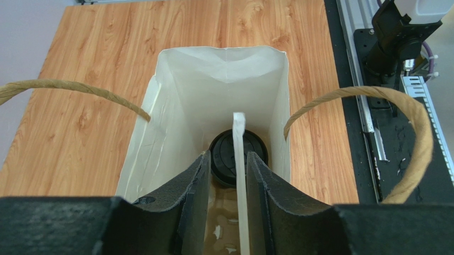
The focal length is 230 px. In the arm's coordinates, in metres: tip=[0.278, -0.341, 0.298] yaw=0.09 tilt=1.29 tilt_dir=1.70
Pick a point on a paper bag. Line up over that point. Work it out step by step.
Paper bag: at (176, 106)
Going straight down, the gripper lands at: (250, 204)
Error right in the picture ≈ -0.068 m
Error up in the picture ≈ 0.080 m
Picture right, in the arm's axes = (cos(yaw), sin(yaw)) = (cos(0.09), sin(0.09)) = (0.996, 0.090)
Picture up, in the arm's axes = (-sin(yaw), cos(yaw)) = (-0.090, 0.996)
Move = error right × picture right + error up × picture up = -0.068 × (0.996, 0.090) + 0.080 × (-0.090, 0.996) = (-0.075, 0.074) m
New position = tip + move = (0.278, -0.341) + (-0.075, 0.074) = (0.203, -0.267) m
Length of the move = √((-0.075)² + 0.074²) = 0.105 m
Already lined up (within 0.02 m)? 0.105 ≥ 0.02, so no
